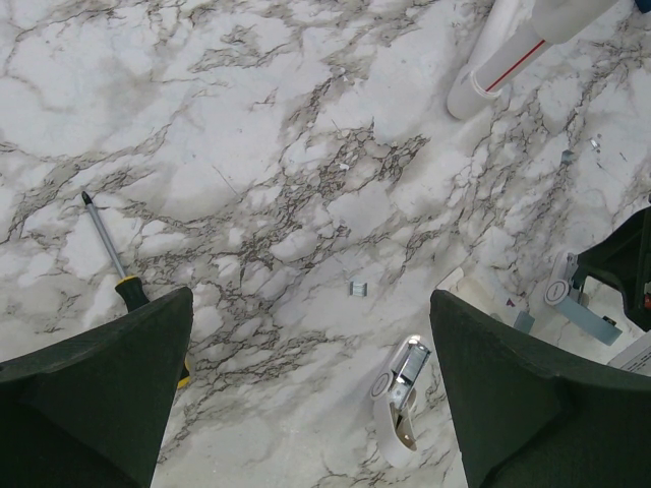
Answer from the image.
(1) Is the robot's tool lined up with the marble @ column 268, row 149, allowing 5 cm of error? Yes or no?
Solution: No
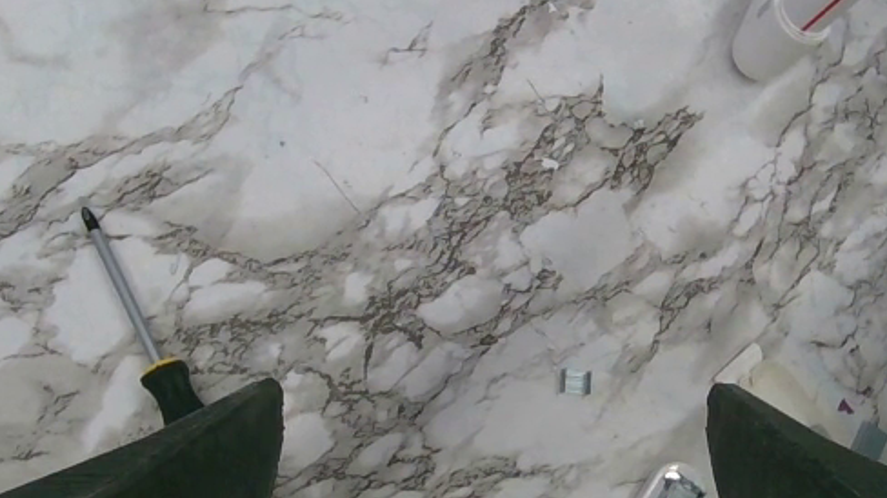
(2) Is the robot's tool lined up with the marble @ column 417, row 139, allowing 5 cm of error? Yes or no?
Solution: No
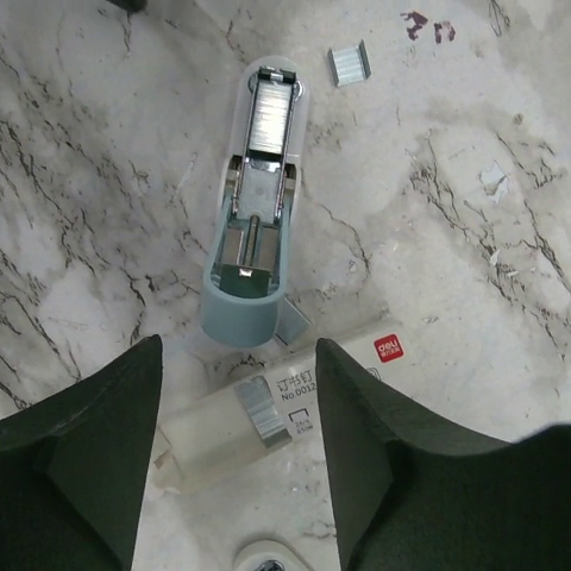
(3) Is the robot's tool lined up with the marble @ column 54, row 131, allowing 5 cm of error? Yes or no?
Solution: No
